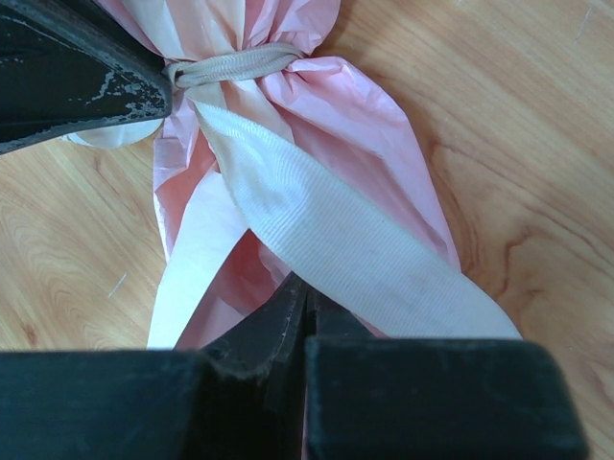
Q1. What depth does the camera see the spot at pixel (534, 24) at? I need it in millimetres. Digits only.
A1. 114

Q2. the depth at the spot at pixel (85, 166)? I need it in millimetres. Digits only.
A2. 226

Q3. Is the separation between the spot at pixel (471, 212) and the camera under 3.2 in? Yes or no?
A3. no

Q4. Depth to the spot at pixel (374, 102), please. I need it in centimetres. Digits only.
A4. 12.3

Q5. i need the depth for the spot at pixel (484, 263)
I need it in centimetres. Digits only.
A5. 13.1

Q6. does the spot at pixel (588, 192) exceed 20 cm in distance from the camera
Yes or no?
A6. no

